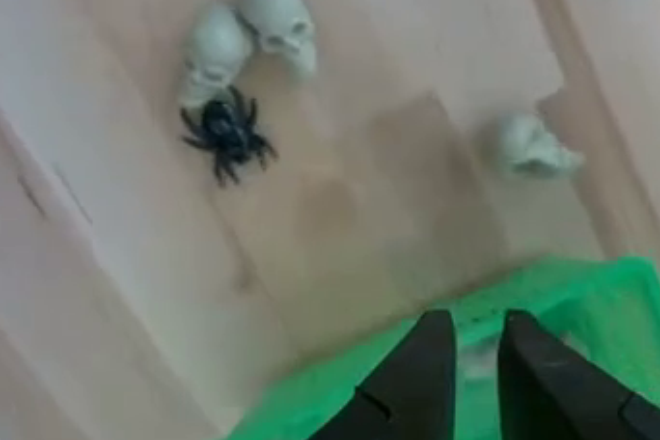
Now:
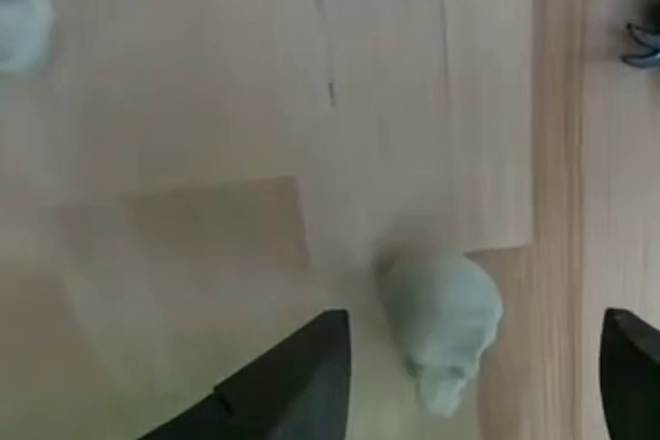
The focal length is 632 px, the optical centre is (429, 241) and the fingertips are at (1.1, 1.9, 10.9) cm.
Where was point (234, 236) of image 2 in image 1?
[415, 132]
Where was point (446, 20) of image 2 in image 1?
out of view
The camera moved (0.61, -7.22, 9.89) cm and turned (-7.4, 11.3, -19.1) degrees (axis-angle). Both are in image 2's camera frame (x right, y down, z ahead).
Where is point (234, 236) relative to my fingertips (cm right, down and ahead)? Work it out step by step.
In image 1: (415, 132)
Lens distortion: small
With the camera's turn undone = (415, 132) rotated by (7.4, -11.3, 19.1) degrees = (341, 24)
Disparity in y = 24 - 236 = -212 px
Pixels from centre = 24 - 241 = -217 px
Depth = (focal length * move down - pixels from centre * move ahead) / disparity = (632 * (-7.22) - (-217) * 9.89) / (-212) = (-4563.04 - (-2146.13)) / (-212) = -2416.91 / (-212) = 11.4 cm
Right of the camera = (x - centre x) * depth / focal length = (234 - 429) * 11.4 / 632 = -3.5 cm
Down from the camera = (y - centre y) * depth / focal length = (236 - 241) * 11.4 / 632 = -0.1 cm
From the fingertips = (right, down, depth) - fingertips = (-3.5, -0.1, 11.4) - (1.1, 1.9, 10.9) = (-4.6, -2.0, 0.5) cm
Is that point where the fingertips would close? maybe
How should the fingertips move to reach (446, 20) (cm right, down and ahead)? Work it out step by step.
In image 1: out of view, so can't triangulate
Depth: about 10.4 cm
Right of the camera = (x - centre x) * depth / focal length = (446 - 429) * 10.4 / 632 = 0.3 cm
Down from the camera = (y - centre y) * depth / focal length = (20 - 241) * 10.4 / 632 = -3.6 cm
From the fingertips = (right, down, depth) - fingertips = (0.3, -3.6, 10.4) - (1.1, 1.9, 10.9) = (-0.8, -5.5, -0.5) cm
Is that point where the fingertips would close? no
